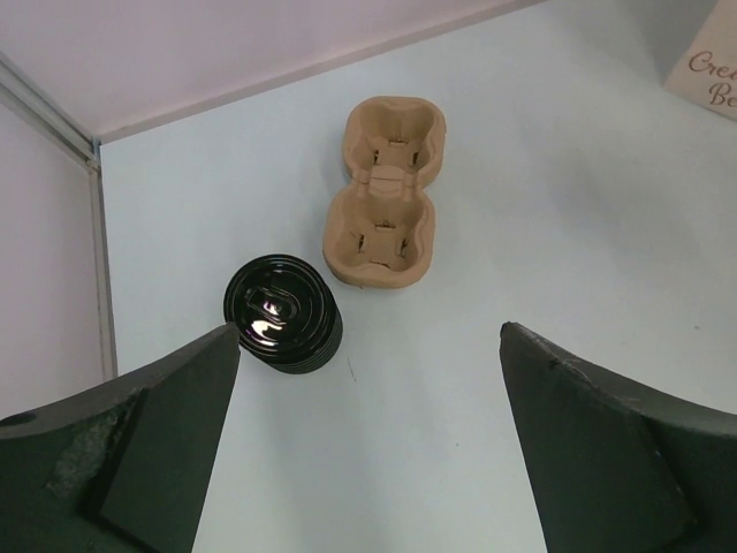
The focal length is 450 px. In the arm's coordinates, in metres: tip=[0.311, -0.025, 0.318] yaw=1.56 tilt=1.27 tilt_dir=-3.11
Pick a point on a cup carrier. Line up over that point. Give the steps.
Cup carrier: at (386, 190)
Spot straight below the gripper: (412, 416)
Gap right in the image ≈ -0.015 m
Gap up in the image ≈ 0.211 m
Image right, in the arm's axes = (cos(yaw), sin(yaw)) = (cos(1.56), sin(1.56)) = (0.011, 1.000)
Image up, in the arm's axes = (-sin(yaw), cos(yaw)) = (-1.000, 0.011)
Move = gap right × image right + gap up × image up = -0.015 × (0.011, 1.000) + 0.211 × (-1.000, 0.011) = (-0.211, -0.013) m
New position = tip + move = (0.311, -0.025) + (-0.211, -0.013) = (0.100, -0.038) m
Length of the move = √((-0.211)² + (-0.013)²) = 0.211 m
Lined up before moving (within 0.02 m)? 0.211 ≥ 0.02, so no
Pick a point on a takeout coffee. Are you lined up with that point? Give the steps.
Takeout coffee: at (282, 312)
Spot straight below the gripper: (412, 416)
Gap right in the image ≈ -0.106 m
Gap up in the image ≈ 0.082 m
Image right, in the arm's axes = (cos(yaw), sin(yaw)) = (cos(1.56), sin(1.56)) = (0.011, 1.000)
Image up, in the arm's axes = (-sin(yaw), cos(yaw)) = (-1.000, 0.011)
Move = gap right × image right + gap up × image up = -0.106 × (0.011, 1.000) + 0.082 × (-1.000, 0.011) = (-0.083, -0.105) m
New position = tip + move = (0.311, -0.025) + (-0.083, -0.105) = (0.228, -0.130) m
Length of the move = √((-0.083)² + (-0.105)²) = 0.134 m
Lined up (within 0.02 m)? 0.134 ≥ 0.02, so no
